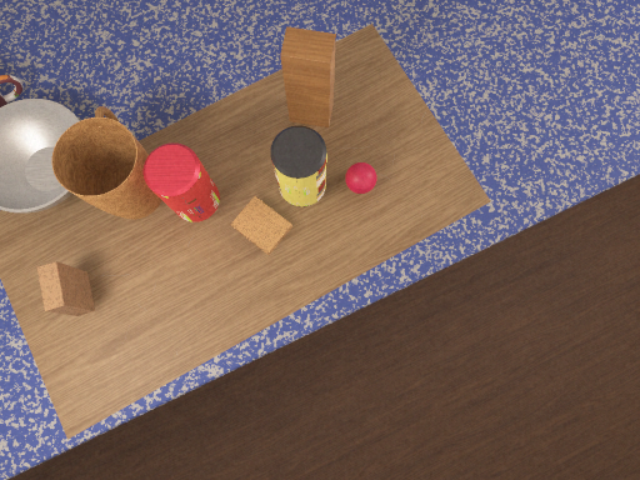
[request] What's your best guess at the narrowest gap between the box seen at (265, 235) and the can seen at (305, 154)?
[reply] 0.9 inches
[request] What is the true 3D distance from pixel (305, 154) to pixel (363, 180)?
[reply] 4.3 inches
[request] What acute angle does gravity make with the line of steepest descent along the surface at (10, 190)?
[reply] 48°
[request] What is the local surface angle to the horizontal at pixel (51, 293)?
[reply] 0°
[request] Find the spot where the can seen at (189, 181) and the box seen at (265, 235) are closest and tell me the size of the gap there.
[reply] 1.2 inches
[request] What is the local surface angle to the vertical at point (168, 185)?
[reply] 88°
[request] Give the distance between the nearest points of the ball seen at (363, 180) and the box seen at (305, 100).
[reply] 2.9 inches
